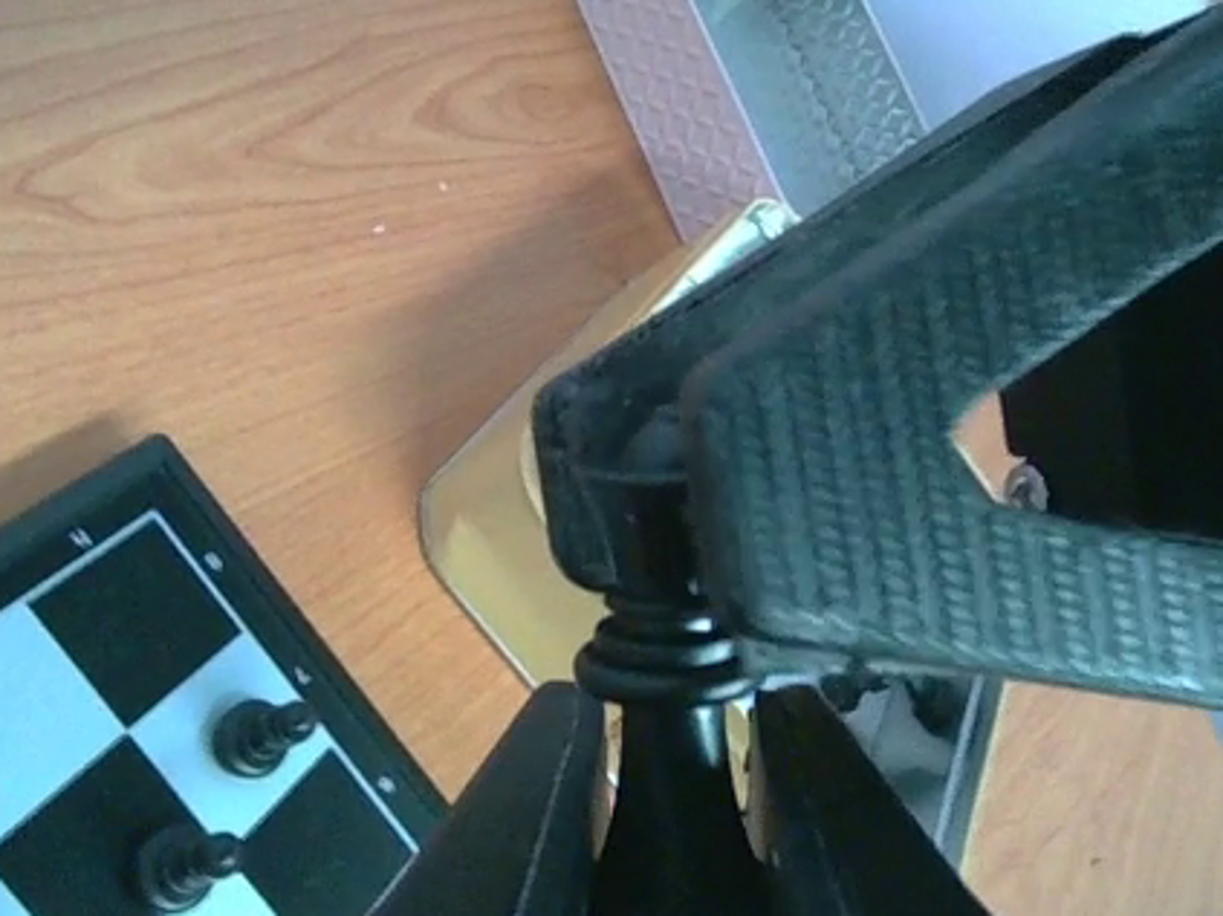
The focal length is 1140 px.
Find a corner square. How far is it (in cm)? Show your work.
Position in the image: (137, 616)
Edge pixels: (79, 665), (195, 574)
Apparent span = √((195 − 79)² + (665 − 574)²) = 147 px
Real span ≈ 2.9 cm
Depth = focal length × real span ÷ apparent span = 1140 × 2.9 ÷ 147 = 22.5 cm
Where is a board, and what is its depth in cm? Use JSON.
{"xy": [53, 674], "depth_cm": 21.4}
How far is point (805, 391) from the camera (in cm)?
6.9
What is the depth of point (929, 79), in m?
0.708
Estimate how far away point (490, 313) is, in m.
0.366
